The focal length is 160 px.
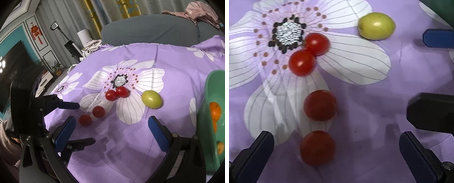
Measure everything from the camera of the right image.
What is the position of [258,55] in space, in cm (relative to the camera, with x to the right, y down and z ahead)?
(-9.8, -4.3, 16.5)

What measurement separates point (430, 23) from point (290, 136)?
0.213 metres

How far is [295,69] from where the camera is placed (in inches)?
5.92

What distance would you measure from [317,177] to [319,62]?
4.66 inches

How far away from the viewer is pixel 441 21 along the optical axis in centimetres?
16.8

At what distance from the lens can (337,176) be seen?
117 millimetres

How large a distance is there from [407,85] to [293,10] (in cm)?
16.8

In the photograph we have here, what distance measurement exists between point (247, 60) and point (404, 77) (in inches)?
7.05

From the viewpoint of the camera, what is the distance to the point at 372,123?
0.141 metres

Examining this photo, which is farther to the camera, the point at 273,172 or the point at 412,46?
the point at 412,46

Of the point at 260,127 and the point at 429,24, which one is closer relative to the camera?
the point at 260,127

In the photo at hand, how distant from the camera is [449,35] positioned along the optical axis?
0.385ft

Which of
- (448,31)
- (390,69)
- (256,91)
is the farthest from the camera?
(390,69)

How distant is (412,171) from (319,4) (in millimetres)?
212

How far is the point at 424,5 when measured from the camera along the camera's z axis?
183 mm

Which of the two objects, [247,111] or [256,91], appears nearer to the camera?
[247,111]

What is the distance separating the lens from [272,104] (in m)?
0.144

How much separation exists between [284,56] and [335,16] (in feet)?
0.278

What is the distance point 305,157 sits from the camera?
110 millimetres

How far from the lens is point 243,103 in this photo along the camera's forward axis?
0.128 meters

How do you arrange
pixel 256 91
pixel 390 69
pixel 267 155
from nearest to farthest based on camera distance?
pixel 267 155, pixel 256 91, pixel 390 69

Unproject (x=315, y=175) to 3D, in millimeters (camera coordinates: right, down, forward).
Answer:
(-21, 69, 117)

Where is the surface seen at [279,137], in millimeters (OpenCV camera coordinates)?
(-54, 41, 127)
